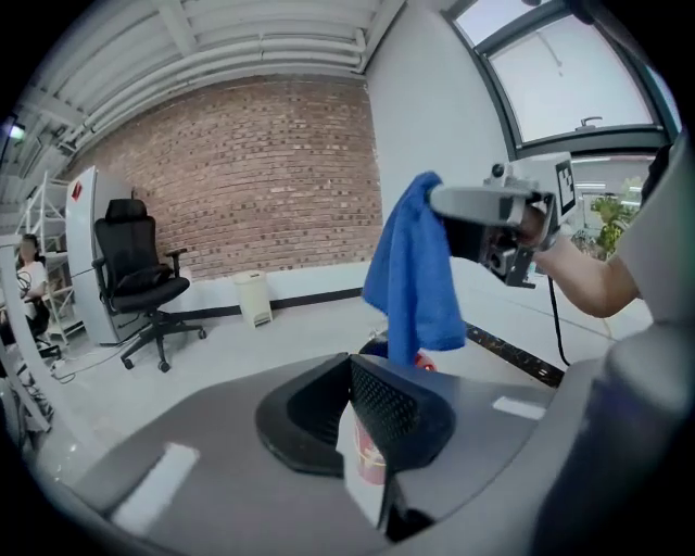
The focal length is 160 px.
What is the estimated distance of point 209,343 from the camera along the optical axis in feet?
2.900

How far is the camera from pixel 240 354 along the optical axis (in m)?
0.809

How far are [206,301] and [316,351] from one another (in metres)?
1.231

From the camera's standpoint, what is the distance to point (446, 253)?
0.400 ft

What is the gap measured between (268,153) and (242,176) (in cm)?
31.4

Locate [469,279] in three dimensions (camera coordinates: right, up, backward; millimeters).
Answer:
(682, -22, -781)

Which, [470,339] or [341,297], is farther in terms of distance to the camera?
[341,297]

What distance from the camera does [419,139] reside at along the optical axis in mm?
952

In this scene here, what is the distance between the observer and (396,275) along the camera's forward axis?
0.449ft

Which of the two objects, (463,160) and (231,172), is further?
(231,172)

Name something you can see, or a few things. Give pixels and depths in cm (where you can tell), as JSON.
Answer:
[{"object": "cloth", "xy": [416, 269], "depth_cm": 13.5}, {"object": "red extinguisher", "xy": [367, 456]}]

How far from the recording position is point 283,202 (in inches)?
52.94

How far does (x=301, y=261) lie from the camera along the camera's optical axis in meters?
1.491

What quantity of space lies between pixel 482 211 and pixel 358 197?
1.581 m

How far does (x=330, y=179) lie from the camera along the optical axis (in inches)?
55.53

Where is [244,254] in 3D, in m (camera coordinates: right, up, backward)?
(-0.910, 0.190, -1.336)

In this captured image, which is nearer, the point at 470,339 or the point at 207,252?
the point at 470,339

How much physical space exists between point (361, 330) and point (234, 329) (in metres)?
0.966
